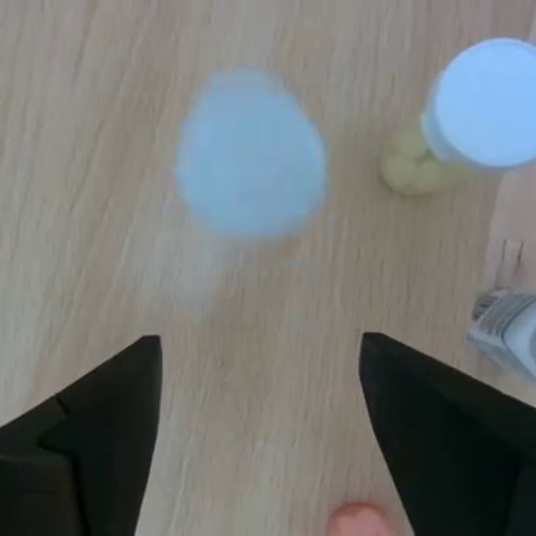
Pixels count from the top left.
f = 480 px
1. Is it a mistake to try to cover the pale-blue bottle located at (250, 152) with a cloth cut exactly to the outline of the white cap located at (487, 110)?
yes
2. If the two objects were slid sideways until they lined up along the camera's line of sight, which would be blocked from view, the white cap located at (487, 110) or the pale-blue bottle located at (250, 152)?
the pale-blue bottle
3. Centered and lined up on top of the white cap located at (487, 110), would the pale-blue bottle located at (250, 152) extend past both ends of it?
yes
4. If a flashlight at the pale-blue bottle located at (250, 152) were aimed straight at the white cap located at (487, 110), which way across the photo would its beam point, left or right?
right
